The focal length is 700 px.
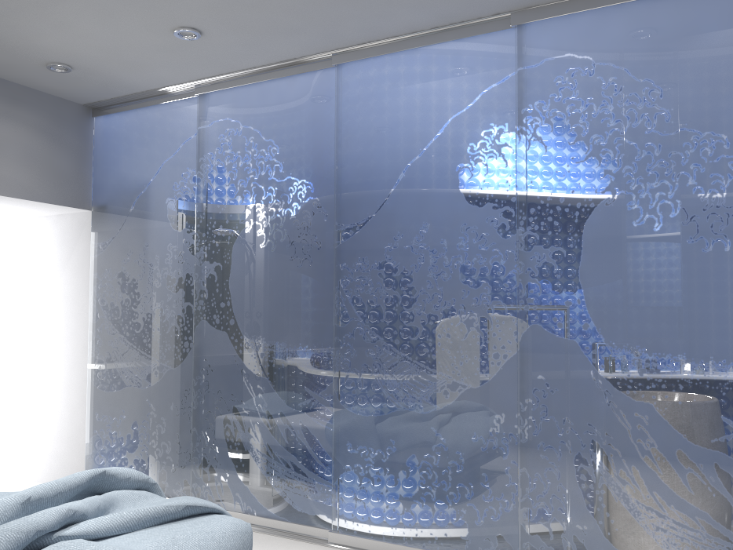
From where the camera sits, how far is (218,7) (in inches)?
133

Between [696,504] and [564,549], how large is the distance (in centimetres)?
61

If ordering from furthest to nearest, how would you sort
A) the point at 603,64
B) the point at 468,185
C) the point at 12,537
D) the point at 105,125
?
1. the point at 105,125
2. the point at 468,185
3. the point at 603,64
4. the point at 12,537

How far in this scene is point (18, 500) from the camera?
8.43ft

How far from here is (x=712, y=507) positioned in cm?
288

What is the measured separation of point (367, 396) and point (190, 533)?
139 cm

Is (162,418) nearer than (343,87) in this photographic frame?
No

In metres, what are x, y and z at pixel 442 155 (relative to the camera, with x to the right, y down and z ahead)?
(0.39, -0.62, 3.60)

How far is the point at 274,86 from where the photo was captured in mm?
4193

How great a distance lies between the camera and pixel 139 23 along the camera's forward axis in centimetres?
357

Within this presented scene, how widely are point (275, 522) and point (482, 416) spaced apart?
1447 mm

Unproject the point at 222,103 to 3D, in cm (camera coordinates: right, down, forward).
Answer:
(-91, -108, 439)

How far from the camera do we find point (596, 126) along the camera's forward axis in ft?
10.5

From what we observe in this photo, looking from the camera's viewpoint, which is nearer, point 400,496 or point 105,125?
point 400,496

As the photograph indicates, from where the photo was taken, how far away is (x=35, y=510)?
104 inches

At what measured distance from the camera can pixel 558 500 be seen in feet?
10.5

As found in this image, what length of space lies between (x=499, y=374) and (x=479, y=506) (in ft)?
2.15

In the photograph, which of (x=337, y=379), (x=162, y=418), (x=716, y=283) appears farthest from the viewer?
(x=162, y=418)

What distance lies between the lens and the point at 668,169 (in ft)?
9.96

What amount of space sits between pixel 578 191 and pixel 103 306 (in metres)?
3.32

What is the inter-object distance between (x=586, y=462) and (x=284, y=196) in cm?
220

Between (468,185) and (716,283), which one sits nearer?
(716,283)

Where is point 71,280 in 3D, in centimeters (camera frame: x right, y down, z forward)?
(-217, 4, 509)
